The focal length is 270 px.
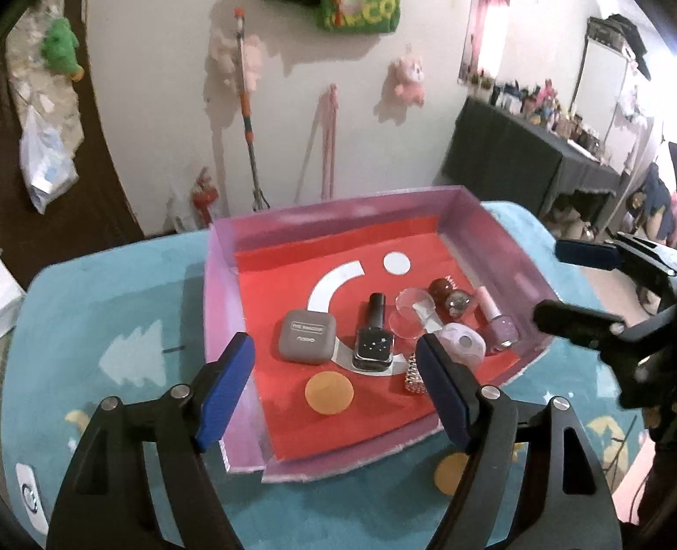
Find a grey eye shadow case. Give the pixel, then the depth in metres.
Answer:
(304, 336), 0.225 metres

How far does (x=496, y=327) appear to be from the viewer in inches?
9.35

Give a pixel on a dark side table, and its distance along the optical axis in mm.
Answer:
[510, 164], 994 mm

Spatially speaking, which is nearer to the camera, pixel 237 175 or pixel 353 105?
pixel 353 105

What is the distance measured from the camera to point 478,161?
119.7 cm

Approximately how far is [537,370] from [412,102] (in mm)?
1203

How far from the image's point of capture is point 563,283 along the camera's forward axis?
31.0cm

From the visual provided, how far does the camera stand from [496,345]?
9.17 inches

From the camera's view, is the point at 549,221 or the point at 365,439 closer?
the point at 365,439

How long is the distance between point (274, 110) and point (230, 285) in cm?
101.4

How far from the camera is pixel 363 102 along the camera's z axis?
3.442ft

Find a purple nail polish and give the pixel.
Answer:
(499, 325)

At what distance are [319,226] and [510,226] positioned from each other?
0.334m

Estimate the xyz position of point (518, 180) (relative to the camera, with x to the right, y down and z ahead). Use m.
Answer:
(0.833, -0.430, 0.979)

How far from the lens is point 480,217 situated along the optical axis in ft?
0.980

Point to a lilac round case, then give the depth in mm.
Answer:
(462, 344), 219 mm

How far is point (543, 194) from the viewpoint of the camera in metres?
0.865

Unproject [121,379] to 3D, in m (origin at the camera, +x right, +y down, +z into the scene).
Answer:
(-0.216, 0.107, 0.188)

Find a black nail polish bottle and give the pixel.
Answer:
(373, 338)

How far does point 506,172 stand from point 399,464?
1.310 metres

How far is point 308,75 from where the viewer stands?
34.92 inches

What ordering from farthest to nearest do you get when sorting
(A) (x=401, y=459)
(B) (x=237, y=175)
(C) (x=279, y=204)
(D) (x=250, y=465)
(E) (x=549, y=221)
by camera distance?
(E) (x=549, y=221) > (C) (x=279, y=204) > (B) (x=237, y=175) > (A) (x=401, y=459) > (D) (x=250, y=465)

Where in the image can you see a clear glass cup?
(412, 314)
